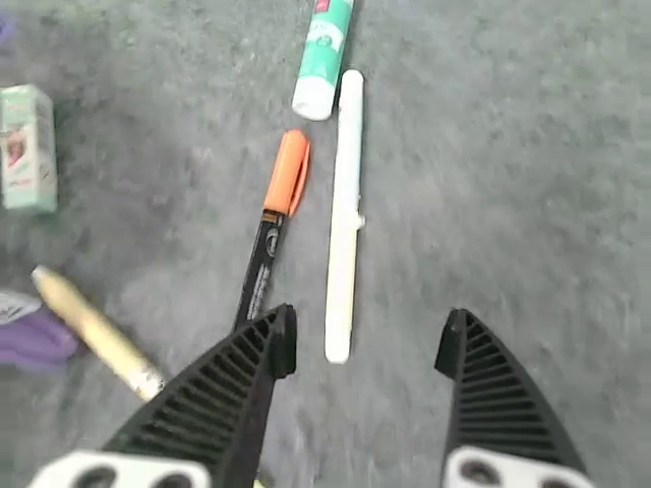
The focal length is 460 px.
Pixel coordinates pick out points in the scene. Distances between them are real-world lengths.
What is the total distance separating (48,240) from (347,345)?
15.4cm

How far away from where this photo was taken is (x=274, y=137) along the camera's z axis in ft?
0.79

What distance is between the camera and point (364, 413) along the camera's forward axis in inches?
8.38

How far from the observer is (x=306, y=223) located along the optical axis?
23.1cm

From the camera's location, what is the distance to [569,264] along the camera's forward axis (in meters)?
0.23

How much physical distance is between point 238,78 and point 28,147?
0.357 feet

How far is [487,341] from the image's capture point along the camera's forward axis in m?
0.11

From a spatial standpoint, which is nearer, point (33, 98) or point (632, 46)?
point (33, 98)

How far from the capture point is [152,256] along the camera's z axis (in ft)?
0.73

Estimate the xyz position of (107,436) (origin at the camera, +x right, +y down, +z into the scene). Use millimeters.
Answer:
(-103, 86, 207)

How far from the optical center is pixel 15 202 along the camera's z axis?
217 mm

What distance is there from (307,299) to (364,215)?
5.2cm

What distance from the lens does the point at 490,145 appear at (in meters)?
0.24

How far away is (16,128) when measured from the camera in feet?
0.74

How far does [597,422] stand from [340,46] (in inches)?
8.84

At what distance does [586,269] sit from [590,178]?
1.95 inches

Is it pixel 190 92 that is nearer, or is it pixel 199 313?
pixel 199 313

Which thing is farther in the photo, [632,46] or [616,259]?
[632,46]

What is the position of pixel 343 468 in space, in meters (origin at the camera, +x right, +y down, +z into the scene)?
(0.003, 0.101, 0.207)

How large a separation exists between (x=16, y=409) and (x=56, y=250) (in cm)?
7.4

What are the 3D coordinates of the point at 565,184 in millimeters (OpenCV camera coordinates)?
(120, -32, 241)
